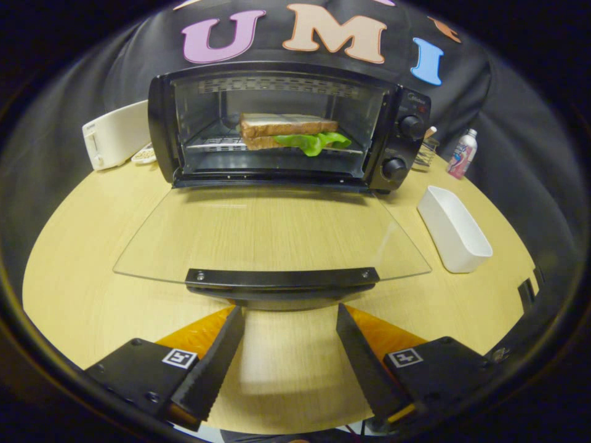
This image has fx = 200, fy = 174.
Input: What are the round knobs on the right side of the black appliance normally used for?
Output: Adjusting the cooking settings
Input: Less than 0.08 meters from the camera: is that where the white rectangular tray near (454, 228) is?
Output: no
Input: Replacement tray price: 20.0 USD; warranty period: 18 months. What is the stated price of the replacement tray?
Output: 20.0 USD
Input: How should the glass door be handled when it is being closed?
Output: Lift it gently by its black handle and avoid striking the glass.
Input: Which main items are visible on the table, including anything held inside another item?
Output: Toaster oven, sandwich, white container, bottle, white appliance
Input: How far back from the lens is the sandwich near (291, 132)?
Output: 0.212 meters
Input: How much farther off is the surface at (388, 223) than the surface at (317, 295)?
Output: 0.118 meters
